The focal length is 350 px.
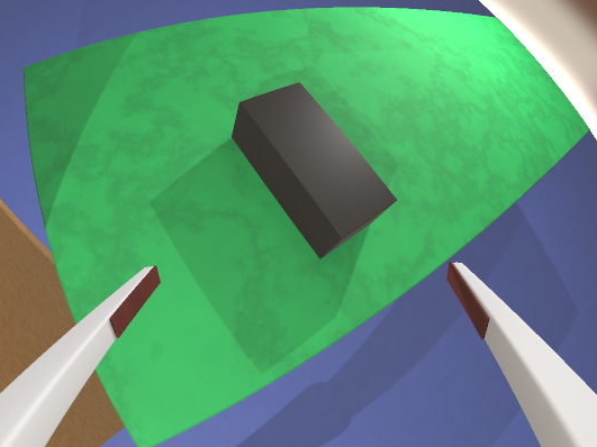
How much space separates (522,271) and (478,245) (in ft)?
1.259

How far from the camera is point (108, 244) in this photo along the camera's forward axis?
351 mm

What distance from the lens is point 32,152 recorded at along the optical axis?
358 mm

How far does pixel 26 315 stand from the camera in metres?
0.543

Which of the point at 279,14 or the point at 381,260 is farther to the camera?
the point at 279,14

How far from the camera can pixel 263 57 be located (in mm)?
534

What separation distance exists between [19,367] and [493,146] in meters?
0.969

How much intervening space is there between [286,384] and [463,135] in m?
1.034

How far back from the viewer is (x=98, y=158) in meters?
0.385

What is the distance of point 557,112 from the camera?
84.1 centimetres

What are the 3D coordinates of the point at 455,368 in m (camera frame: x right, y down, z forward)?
(0.715, 0.681, 1.404)

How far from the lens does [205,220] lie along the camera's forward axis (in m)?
0.397

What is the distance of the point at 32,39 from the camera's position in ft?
4.736

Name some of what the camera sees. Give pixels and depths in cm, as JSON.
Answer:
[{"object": "box", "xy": [309, 166], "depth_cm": 38.1}]

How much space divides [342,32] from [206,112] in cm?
36.5

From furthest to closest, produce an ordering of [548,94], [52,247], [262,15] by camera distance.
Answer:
1. [548,94]
2. [262,15]
3. [52,247]

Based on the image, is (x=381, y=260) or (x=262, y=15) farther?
(x=262, y=15)

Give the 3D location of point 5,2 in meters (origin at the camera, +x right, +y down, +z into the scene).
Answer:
(-2.107, -1.501, 1.484)
